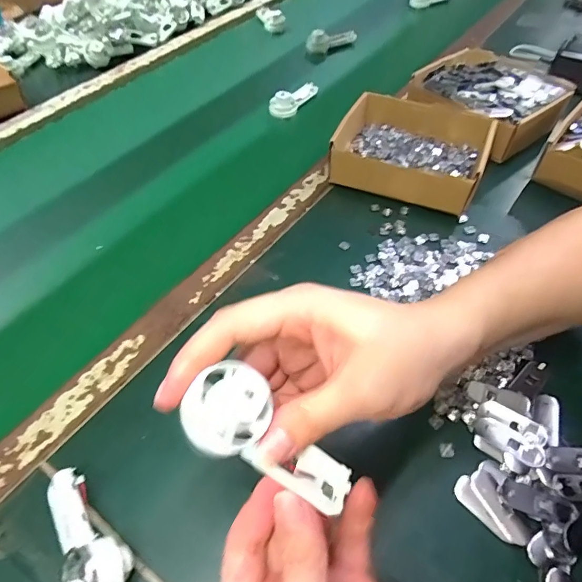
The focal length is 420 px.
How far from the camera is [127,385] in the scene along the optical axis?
0.36 metres

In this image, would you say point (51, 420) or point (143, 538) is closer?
point (143, 538)

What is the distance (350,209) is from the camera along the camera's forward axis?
48.9 cm

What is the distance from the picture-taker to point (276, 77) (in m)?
0.70

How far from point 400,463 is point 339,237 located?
0.24 m

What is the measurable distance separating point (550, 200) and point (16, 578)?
0.61 metres

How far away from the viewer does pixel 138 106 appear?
0.74 metres

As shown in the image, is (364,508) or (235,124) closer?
(364,508)

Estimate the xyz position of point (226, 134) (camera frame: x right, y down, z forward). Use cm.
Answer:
(-10.1, -24.5, 66.2)

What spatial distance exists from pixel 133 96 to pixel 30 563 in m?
0.69

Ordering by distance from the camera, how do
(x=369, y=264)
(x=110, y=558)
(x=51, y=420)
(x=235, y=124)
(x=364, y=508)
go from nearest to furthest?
1. (x=364, y=508)
2. (x=110, y=558)
3. (x=51, y=420)
4. (x=369, y=264)
5. (x=235, y=124)

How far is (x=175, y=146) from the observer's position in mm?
625

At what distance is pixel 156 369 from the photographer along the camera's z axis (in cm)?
36.3

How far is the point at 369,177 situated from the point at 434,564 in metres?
0.37

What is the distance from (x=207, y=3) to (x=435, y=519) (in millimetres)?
965

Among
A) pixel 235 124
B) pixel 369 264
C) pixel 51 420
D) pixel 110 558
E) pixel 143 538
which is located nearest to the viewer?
pixel 110 558

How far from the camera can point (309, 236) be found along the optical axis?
46.3cm

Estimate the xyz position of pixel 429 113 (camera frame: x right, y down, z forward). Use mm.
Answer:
(175, -224, 533)

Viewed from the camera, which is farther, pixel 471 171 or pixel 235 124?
pixel 235 124

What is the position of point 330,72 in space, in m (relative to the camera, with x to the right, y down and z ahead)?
(0.073, -0.403, 0.781)

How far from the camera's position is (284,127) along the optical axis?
681mm

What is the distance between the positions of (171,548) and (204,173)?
1.698 ft

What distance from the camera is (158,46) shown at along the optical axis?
768 mm
